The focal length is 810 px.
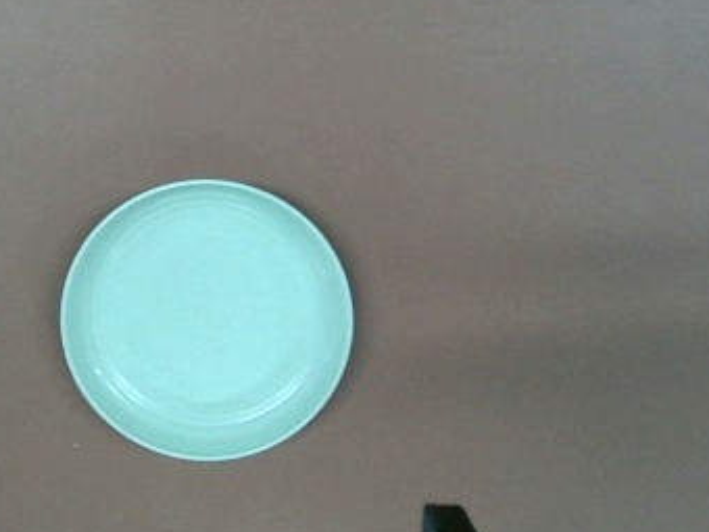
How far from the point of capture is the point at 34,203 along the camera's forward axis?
21.09 inches

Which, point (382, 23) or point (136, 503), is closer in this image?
point (382, 23)

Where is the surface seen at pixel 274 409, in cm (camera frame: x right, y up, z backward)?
(-5.8, -10.2, -57.7)

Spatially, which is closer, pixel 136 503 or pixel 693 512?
pixel 136 503

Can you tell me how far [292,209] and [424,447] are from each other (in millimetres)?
205

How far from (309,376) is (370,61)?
22.1cm

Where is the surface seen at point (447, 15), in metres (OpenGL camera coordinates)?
(0.060, 0.165, -0.537)

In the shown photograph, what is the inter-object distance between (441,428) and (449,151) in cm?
20.1

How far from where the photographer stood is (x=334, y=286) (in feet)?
1.821

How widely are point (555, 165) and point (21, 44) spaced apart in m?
0.371

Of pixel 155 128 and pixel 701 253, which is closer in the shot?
pixel 155 128

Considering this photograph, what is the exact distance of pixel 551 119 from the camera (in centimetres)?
56.1

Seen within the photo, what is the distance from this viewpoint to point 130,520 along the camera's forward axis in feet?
1.960

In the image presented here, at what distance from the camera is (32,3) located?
0.505 meters

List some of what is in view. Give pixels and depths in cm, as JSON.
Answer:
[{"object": "green plate", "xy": [207, 320], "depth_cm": 56.3}]

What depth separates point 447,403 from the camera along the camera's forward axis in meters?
0.600

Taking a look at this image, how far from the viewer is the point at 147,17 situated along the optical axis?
20.30 inches

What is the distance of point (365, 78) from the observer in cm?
54.1
